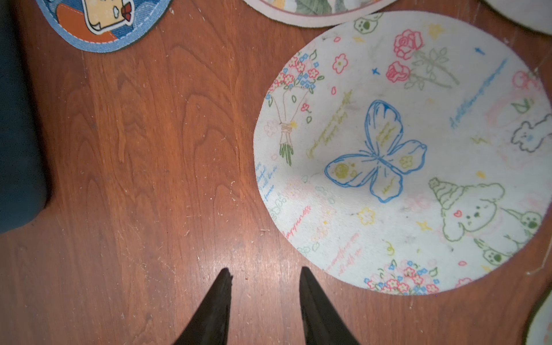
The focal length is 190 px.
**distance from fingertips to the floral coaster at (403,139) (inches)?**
4.6

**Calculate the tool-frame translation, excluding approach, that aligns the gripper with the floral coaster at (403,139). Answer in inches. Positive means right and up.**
[3.5, 1.9]

